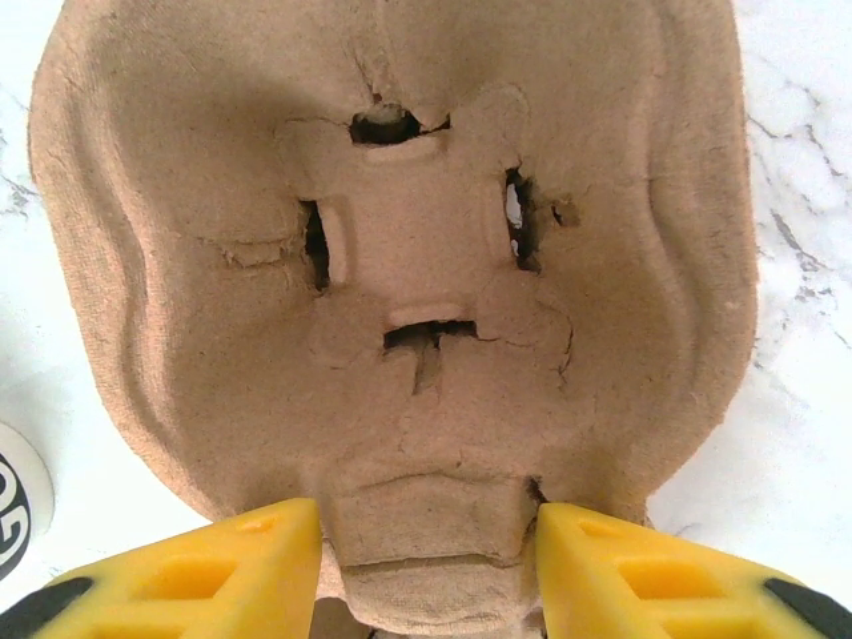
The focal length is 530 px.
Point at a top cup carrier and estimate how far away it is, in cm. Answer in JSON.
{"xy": [401, 253], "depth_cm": 12.2}
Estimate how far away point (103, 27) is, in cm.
8.0
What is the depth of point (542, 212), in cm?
10.8
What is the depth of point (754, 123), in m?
0.14
